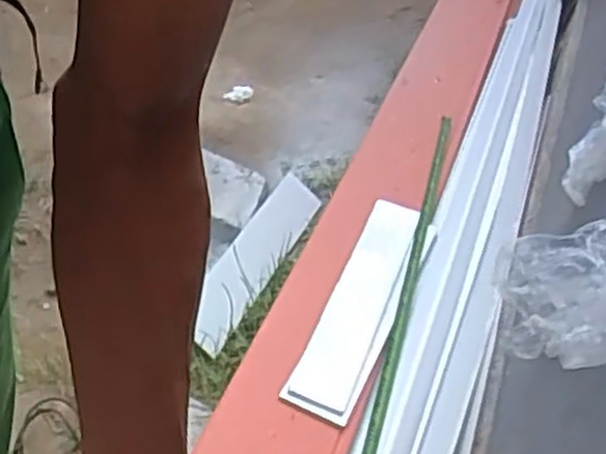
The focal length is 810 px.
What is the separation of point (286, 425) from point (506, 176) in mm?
892

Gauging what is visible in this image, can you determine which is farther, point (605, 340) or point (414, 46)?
point (414, 46)

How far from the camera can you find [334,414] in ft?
4.473

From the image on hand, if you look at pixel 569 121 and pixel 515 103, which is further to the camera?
pixel 515 103

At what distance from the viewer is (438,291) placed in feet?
5.326

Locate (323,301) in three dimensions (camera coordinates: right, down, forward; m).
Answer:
(0.037, 0.144, 1.586)

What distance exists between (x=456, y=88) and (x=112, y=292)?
2003 mm

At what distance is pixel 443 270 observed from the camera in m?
1.668

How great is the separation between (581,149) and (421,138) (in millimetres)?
825

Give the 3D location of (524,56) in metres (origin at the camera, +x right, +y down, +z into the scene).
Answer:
(0.627, -0.490, 2.415)

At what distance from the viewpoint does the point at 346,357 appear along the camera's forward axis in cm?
147.9

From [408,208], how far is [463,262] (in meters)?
0.219

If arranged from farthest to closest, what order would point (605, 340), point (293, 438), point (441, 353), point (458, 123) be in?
point (458, 123), point (441, 353), point (293, 438), point (605, 340)

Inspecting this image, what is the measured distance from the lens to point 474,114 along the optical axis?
218.1cm

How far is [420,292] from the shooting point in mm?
1618

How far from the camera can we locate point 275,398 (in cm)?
136.3

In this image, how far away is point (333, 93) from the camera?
7.822 ft

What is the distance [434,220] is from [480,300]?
0.290 meters

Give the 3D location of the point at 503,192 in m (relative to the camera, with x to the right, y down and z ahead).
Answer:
(0.439, -0.078, 1.866)

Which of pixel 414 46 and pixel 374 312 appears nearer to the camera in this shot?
pixel 374 312

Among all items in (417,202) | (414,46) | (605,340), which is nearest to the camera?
(605,340)

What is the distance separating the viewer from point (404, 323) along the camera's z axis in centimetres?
154.6

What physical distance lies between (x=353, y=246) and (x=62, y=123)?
1324mm
